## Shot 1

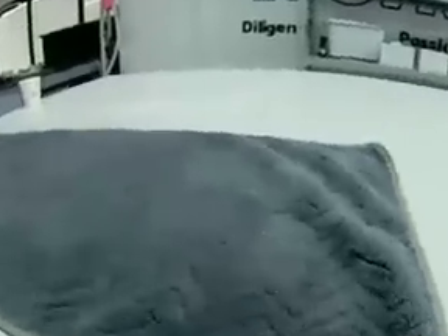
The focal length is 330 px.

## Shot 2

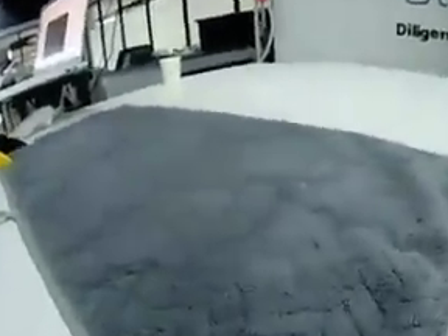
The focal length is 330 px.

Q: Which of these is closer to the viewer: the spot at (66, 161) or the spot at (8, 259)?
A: the spot at (8, 259)
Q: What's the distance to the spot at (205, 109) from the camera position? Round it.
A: 19 inches
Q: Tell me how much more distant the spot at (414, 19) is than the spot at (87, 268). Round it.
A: 77 inches
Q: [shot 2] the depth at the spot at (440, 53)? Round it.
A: 81 inches
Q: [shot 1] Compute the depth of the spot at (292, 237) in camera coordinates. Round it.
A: 8 inches
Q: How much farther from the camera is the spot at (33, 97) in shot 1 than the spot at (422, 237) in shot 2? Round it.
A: 28 inches
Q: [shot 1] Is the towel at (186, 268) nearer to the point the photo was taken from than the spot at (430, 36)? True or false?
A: true
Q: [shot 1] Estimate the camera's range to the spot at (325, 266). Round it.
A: 7 inches
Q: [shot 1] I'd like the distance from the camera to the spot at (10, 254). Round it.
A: 8 inches
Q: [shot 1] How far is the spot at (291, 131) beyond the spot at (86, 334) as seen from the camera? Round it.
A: 11 inches
